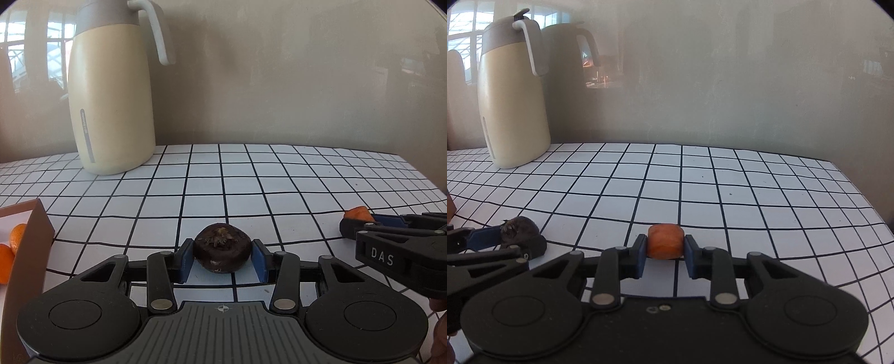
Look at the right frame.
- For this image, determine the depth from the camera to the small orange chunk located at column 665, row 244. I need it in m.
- 0.134 metres
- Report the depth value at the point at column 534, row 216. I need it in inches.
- 8.1 inches
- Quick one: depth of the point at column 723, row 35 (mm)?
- 278 millimetres
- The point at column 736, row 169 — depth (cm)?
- 30.5 centimetres
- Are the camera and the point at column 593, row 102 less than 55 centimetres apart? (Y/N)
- Y
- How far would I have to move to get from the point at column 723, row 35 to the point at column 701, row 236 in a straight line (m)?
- 0.330 metres
